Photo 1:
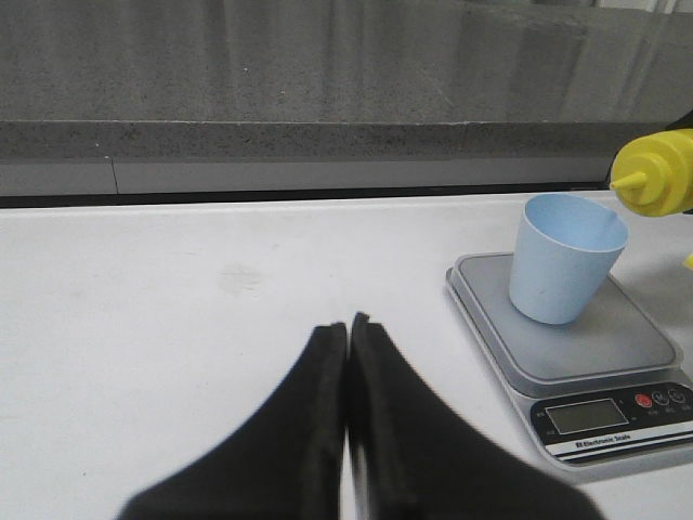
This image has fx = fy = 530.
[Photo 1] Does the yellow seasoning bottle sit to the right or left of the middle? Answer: right
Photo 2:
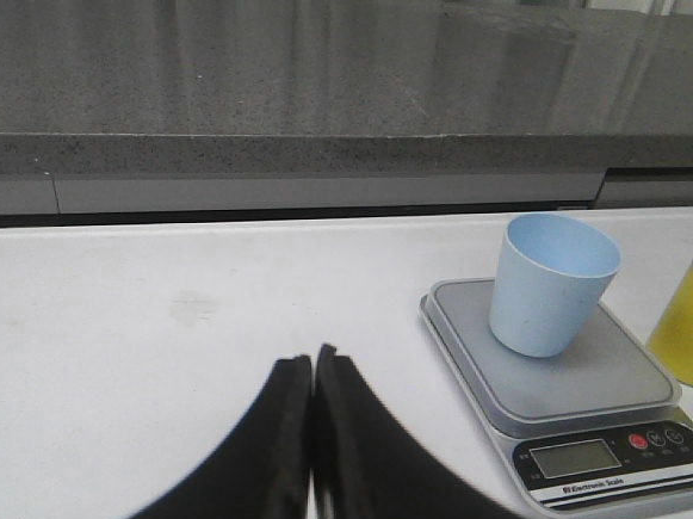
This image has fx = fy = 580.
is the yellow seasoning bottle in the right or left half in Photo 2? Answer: right
